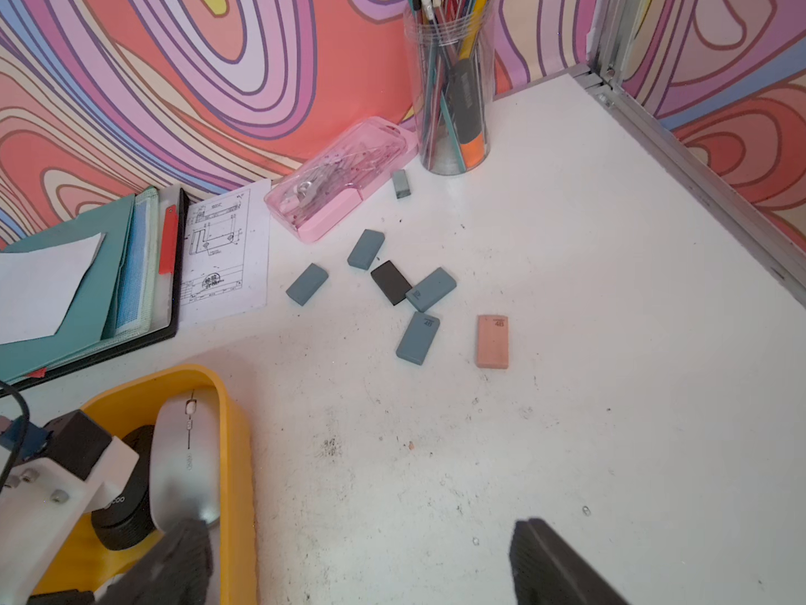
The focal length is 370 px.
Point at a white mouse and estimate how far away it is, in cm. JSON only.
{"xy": [183, 464], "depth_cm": 28.6}
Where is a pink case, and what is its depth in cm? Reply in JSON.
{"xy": [331, 184], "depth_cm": 48.1}
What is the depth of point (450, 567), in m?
0.267
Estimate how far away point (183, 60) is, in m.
0.435
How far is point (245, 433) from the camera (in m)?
0.331
